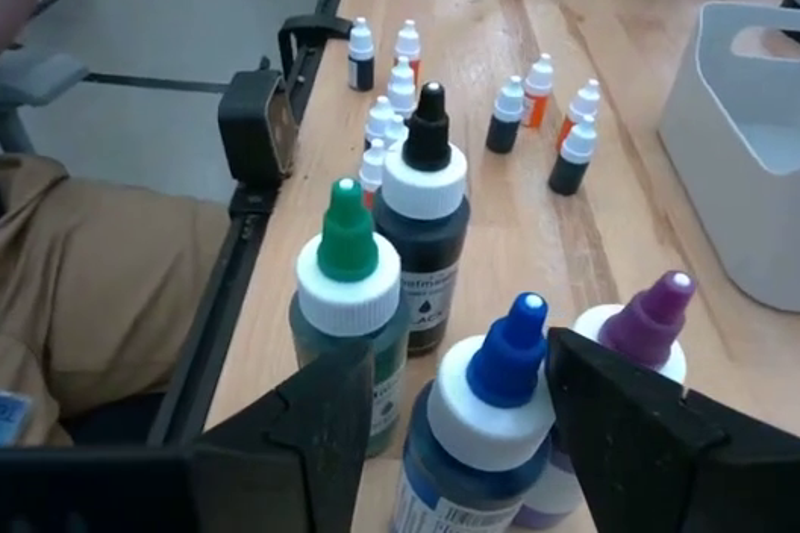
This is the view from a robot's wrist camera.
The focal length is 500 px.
Input: Horizontally in the camera view, the space between the blue-tipped bottle near (478,442) and the green-capped lies on which side of the blue-tipped bottle near (478,442), right or left?
Output: left
Input: Keeping the blue-tipped bottle near (478,442) visible while masking the green-capped, from which side of the image should a card slide in: left or right?
Output: left
Input: If a sonar at the camera pinged, whose echo would come back first, the blue-tipped bottle near (478,442) or the dark food coloring bottle near (420,208)?
Output: the blue-tipped bottle
Input: If the blue-tipped bottle near (478,442) and the dark food coloring bottle near (420,208) were slid sideways until both sat on one line of sight from the camera, which would block the view of the other, the dark food coloring bottle near (420,208) or the blue-tipped bottle near (478,442)?
Output: the blue-tipped bottle
Input: Turn the image a quarter turn counterclockwise. Which of the blue-tipped bottle near (478,442) or the dark food coloring bottle near (420,208) would then be further left?
Output: the dark food coloring bottle
